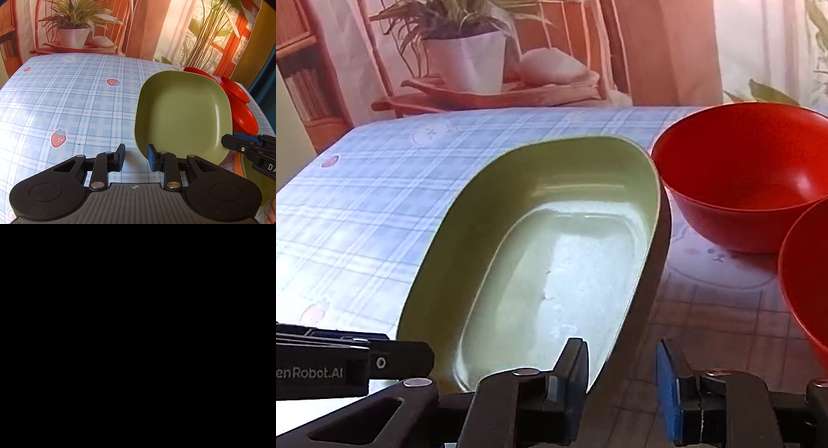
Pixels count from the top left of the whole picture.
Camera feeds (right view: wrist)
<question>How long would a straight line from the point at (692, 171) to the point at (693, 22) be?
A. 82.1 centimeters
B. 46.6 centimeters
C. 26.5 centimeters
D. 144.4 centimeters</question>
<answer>C. 26.5 centimeters</answer>
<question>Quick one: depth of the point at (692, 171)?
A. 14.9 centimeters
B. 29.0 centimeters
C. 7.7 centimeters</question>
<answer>B. 29.0 centimeters</answer>
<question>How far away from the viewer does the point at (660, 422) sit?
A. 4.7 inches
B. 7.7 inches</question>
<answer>B. 7.7 inches</answer>
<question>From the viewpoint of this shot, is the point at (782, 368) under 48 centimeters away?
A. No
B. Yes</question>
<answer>B. Yes</answer>
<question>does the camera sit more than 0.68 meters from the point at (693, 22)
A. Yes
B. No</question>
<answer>B. No</answer>
